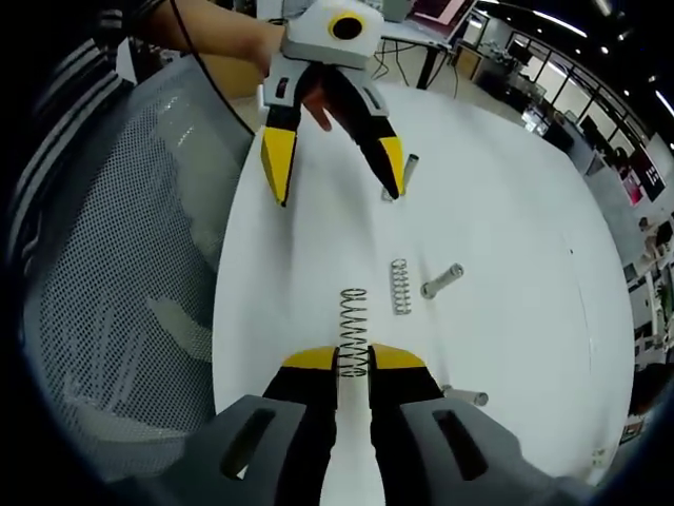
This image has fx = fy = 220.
Operator: In this picture, how far from the camera is the point at column 215, row 102? Measure in inches.
Robot: 8.3 in.
Operator: So how far away from us is the point at column 401, row 91 in this picture? Measure in inches.
Robot: 17.2 in.
Operator: How far off is the point at column 320, row 199 from whoever took this picture? Measure in inches.
Robot: 9.7 in.
Operator: closer to camera: the point at column 306, row 73 or the point at column 333, row 163?
Robot: The point at column 306, row 73.
